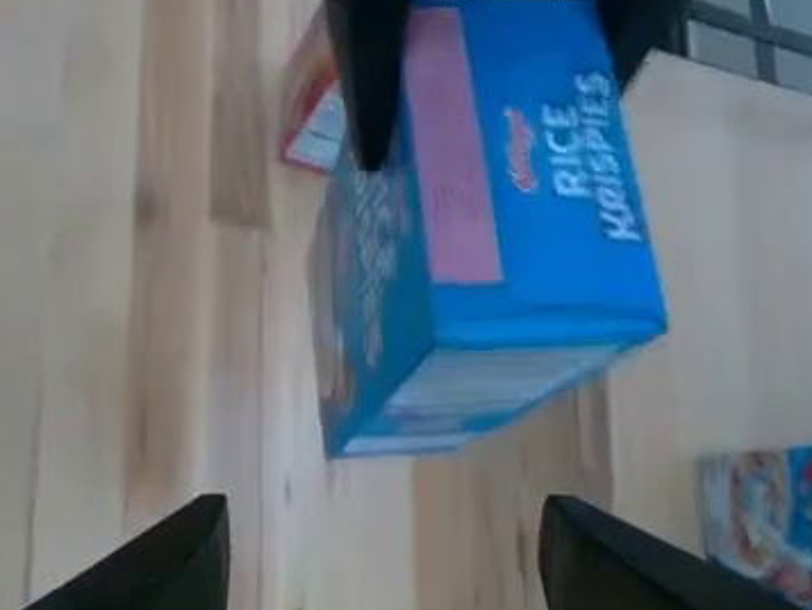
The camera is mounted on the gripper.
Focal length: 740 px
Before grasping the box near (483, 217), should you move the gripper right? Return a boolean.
true
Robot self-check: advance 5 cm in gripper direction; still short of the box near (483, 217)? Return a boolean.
false
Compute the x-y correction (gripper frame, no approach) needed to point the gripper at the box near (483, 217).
right 1.8 cm, up 4.1 cm
